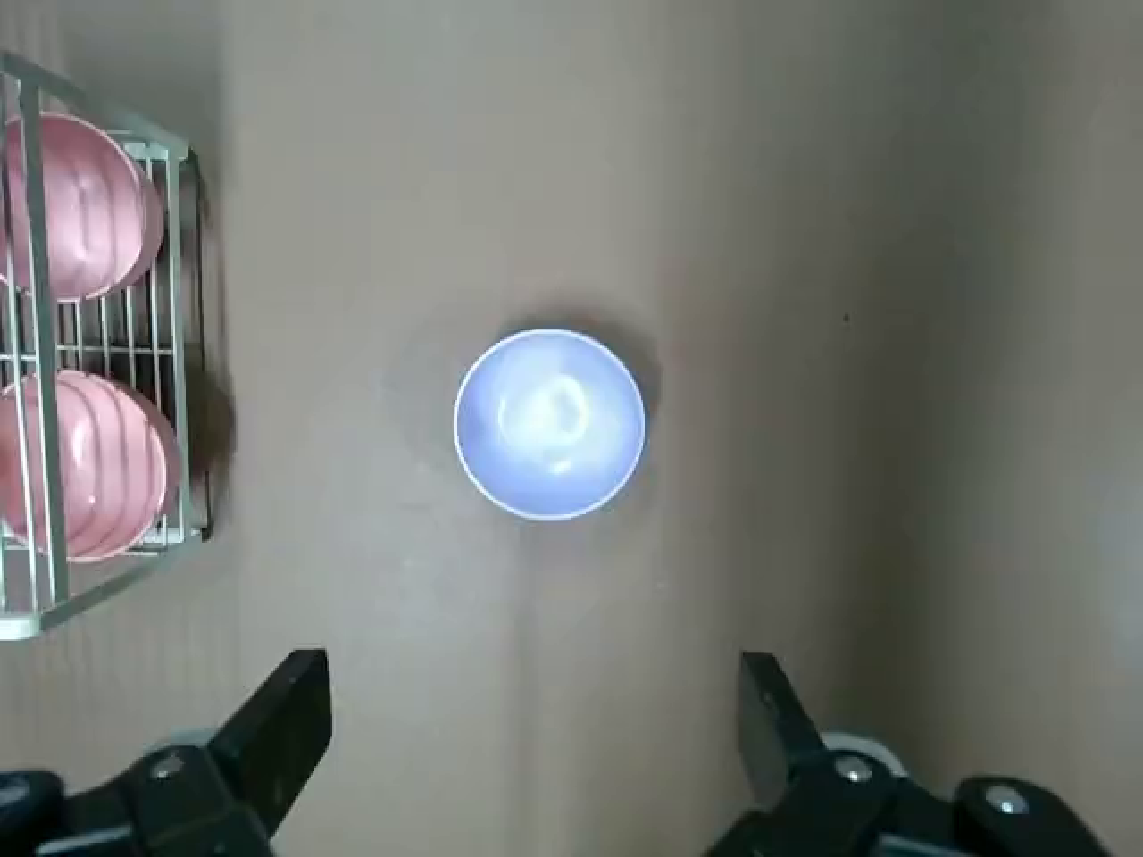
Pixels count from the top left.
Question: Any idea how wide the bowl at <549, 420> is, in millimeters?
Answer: Roughly 138 mm.

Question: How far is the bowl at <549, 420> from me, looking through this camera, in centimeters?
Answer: Somewhere near 51.9 cm.

